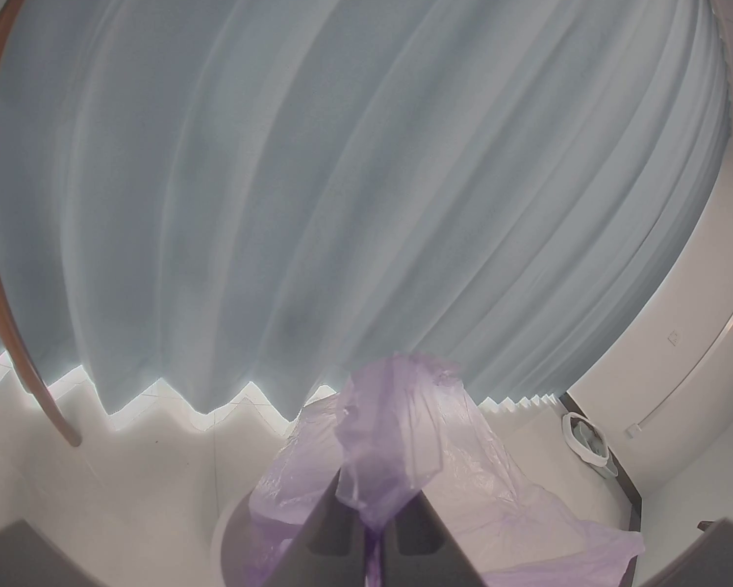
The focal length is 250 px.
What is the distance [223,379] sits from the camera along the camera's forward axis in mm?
419

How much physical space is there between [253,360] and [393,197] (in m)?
0.414

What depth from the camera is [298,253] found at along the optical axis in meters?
0.419

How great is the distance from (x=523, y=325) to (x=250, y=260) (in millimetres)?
734

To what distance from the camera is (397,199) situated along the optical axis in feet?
1.123

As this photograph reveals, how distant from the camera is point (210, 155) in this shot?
0.864 feet

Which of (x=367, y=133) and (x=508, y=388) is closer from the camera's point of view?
(x=367, y=133)

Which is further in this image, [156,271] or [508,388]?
[508,388]

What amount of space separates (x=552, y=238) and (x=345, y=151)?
0.502 meters

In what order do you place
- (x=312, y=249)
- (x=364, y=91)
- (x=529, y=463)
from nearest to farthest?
1. (x=364, y=91)
2. (x=312, y=249)
3. (x=529, y=463)

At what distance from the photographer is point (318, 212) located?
0.392 metres

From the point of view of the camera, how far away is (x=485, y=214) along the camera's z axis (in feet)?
1.440

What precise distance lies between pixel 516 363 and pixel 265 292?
2.833 ft

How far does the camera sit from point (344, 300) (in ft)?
1.287

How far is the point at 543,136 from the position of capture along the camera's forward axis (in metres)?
0.373

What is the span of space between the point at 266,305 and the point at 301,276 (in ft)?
0.269

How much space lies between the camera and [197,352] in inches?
14.25

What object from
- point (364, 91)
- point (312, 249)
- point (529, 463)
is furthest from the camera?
point (529, 463)

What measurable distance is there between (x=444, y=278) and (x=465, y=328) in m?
0.196

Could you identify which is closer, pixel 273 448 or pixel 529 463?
pixel 273 448

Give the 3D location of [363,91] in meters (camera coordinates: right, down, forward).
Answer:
(-0.005, -0.276, 0.300)

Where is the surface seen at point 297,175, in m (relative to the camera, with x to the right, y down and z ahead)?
(-0.090, -0.159, 0.321)

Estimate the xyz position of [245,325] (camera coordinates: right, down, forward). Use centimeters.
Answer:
(-20.5, 5.1, 40.3)
